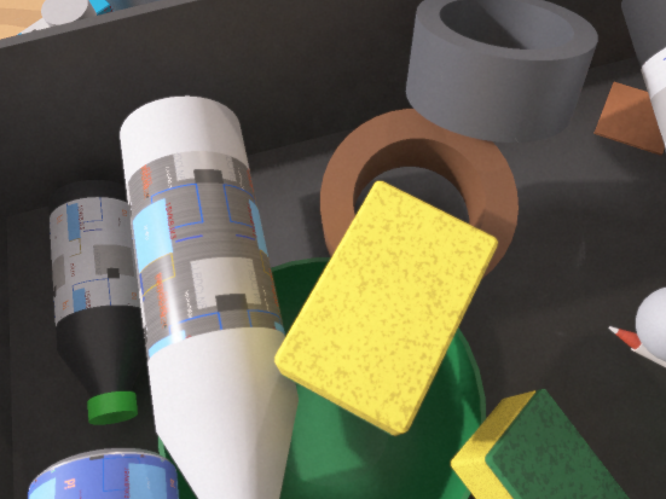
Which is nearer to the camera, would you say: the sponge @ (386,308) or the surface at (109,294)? sponge @ (386,308)
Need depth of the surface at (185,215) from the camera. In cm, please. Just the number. 34.8
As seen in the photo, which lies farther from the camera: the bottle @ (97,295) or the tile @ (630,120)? tile
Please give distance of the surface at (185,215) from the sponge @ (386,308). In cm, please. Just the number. 12.6
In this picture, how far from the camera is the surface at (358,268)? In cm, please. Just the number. 30.4
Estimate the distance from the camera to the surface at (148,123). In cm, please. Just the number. 37.6
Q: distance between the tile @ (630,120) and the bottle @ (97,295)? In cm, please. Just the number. 42.7
